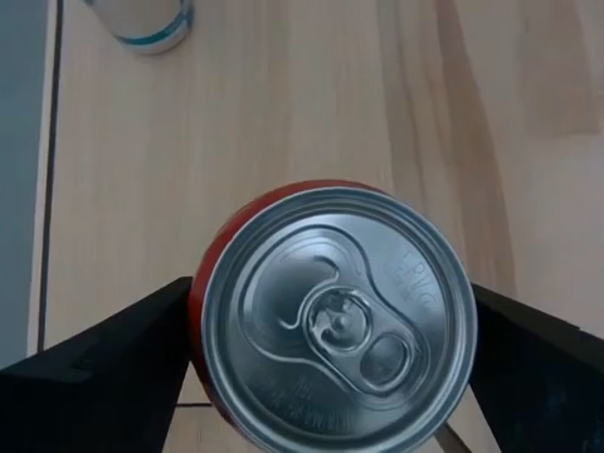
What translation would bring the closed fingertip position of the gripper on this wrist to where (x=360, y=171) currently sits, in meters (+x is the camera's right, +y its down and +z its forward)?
(0.023, -0.050, 0.112)

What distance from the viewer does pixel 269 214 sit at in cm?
8.4

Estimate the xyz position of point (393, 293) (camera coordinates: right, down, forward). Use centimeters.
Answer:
(1.9, 1.4, 8.4)

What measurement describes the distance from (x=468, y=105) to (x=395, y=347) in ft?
0.76

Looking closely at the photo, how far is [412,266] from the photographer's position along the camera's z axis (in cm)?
8.5

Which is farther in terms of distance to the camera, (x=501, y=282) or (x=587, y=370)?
(x=501, y=282)

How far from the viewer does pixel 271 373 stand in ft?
0.26

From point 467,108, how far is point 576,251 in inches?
4.37

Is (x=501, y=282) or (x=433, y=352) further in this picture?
(x=501, y=282)

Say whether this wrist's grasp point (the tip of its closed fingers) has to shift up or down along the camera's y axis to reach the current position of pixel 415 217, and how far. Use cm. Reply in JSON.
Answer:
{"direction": "up", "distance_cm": 2.2}

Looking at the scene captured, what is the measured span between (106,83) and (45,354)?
0.729ft

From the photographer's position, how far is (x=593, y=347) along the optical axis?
69 millimetres

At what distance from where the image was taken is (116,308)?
0.22 m

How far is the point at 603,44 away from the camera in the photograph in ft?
0.88

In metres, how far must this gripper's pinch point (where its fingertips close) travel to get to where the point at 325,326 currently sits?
0.03

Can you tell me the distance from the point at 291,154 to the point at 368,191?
0.15m

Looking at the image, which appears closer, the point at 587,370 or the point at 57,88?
the point at 587,370

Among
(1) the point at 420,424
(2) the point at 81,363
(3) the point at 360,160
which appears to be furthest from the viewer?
(3) the point at 360,160

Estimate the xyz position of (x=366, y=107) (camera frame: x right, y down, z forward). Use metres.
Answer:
(0.036, -0.066, 0.228)

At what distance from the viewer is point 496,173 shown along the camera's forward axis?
0.851ft

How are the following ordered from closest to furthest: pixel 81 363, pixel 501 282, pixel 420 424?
pixel 81 363, pixel 420 424, pixel 501 282

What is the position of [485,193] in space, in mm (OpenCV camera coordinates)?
(115, -21, 258)

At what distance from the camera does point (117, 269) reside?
8.70 inches

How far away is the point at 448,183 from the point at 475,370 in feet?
0.61

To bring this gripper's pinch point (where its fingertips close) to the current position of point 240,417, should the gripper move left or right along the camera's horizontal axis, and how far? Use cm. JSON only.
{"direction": "left", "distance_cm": 2.0}

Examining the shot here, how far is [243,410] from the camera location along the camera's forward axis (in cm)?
7.7
